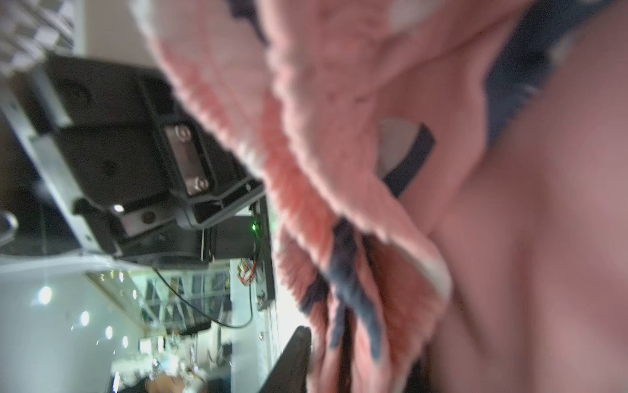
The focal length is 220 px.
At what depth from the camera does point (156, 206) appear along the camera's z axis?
9.8 cm

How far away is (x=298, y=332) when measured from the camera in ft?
0.271

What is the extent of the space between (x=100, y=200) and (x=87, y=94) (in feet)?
0.116

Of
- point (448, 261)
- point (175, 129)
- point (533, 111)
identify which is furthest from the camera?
point (175, 129)

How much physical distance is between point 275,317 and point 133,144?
26.0 cm

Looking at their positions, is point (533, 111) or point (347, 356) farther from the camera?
point (347, 356)

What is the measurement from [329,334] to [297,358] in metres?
0.012

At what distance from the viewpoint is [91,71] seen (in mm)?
75

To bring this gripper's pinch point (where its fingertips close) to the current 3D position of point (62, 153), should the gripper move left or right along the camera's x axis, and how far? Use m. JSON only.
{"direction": "left", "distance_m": 0.092}

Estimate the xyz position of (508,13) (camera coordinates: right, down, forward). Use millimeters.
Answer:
(42, -38, 48)

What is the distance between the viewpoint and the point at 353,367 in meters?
0.069

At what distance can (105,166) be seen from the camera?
0.084 meters

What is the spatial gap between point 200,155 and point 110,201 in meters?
0.037

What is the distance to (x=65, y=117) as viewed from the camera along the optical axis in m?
0.073

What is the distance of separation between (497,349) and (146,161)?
13.5 centimetres

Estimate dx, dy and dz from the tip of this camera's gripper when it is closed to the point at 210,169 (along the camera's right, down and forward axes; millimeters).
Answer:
(-53, -64, 5)

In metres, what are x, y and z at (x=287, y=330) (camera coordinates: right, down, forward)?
(-0.033, 0.139, 0.251)

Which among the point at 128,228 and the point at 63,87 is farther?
the point at 128,228

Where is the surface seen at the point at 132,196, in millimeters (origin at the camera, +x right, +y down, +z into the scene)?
(-76, -1, 90)

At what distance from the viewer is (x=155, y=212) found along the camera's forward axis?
0.320 feet

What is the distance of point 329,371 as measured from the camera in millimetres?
75

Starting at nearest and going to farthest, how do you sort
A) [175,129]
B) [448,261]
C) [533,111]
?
[533,111] → [448,261] → [175,129]

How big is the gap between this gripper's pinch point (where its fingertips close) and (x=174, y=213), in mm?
84

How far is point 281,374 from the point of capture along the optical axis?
63mm
